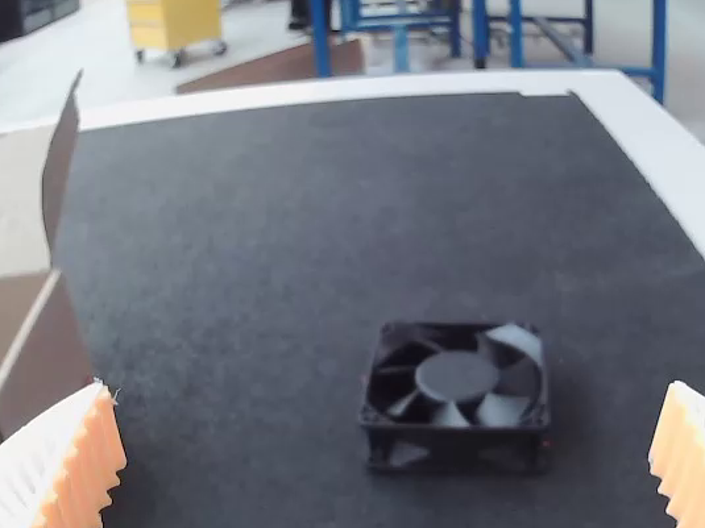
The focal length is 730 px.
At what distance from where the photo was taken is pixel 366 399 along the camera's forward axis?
0.365m

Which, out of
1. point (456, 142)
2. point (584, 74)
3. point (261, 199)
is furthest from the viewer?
point (584, 74)

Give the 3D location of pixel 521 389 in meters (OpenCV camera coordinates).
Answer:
(0.086, 0.064, 0.362)

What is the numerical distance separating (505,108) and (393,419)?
62.4 centimetres

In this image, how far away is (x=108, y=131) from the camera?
0.981 meters

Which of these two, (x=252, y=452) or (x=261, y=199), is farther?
(x=261, y=199)

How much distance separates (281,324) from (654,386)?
0.813 ft

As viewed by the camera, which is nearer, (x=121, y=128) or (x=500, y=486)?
(x=500, y=486)

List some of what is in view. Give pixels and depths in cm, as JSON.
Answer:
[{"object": "fan", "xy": [457, 394], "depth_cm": 36.1}]

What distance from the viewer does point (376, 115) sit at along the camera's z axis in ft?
2.921

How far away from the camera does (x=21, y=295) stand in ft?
1.303

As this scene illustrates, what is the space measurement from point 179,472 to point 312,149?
1.617 feet

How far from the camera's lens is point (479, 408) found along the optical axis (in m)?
0.355

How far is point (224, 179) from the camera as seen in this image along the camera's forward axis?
2.430 ft

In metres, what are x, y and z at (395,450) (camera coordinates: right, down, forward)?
(0.021, 0.093, 0.354)

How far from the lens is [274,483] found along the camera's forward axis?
35.7 centimetres

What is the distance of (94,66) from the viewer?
537.5cm

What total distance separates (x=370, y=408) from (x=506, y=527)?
0.092m
